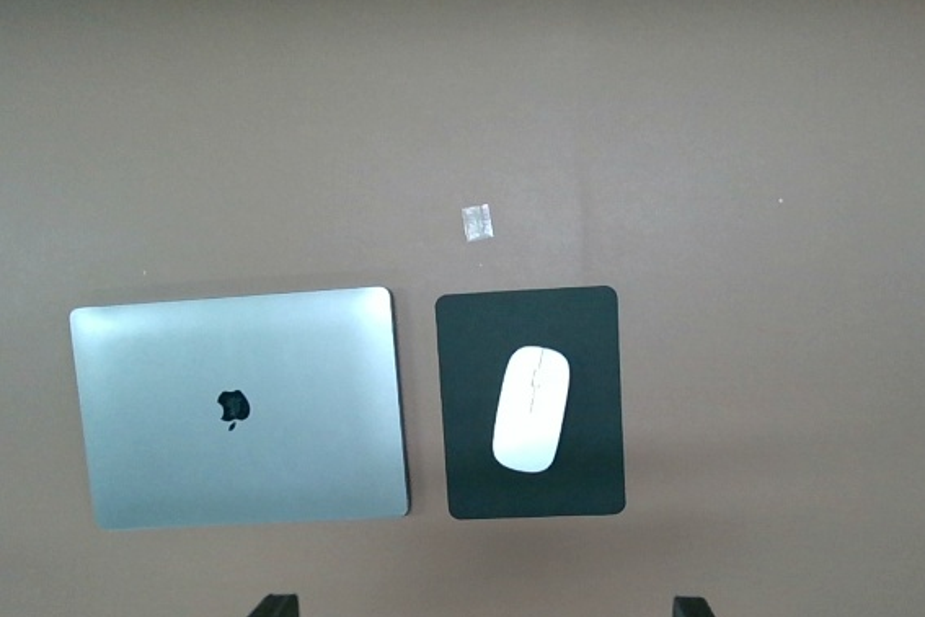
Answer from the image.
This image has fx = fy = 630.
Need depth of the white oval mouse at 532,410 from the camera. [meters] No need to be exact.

It's roughly 0.56 m from the lens.

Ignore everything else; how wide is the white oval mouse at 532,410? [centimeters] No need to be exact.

That'd be about 6 cm.

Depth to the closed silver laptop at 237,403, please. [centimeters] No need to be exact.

The depth is 58 cm.

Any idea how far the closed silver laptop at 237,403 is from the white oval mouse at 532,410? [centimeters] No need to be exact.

Looks like 27 cm.

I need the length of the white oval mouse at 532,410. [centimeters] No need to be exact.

About 11 cm, I think.

